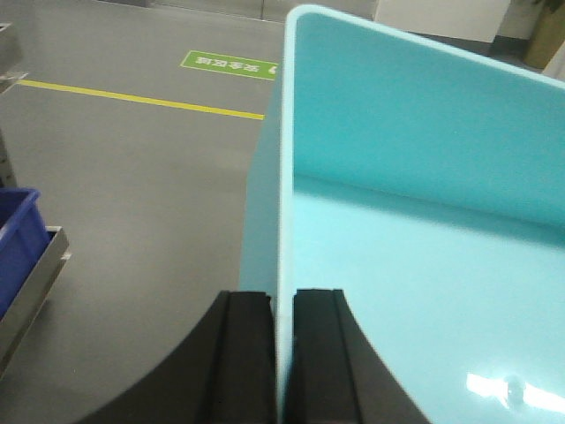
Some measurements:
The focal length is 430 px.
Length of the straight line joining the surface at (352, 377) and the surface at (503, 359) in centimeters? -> about 19.6cm
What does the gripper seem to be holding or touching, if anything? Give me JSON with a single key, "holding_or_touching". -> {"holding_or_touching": "the rim or wall of a turquoise, bin-like container"}
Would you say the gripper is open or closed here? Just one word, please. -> Closed
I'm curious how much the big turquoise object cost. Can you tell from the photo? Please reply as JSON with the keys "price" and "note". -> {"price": null, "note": "The photo doesn't show what the turquoise object cost."}
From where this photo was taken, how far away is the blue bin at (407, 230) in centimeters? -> about 25.6cm
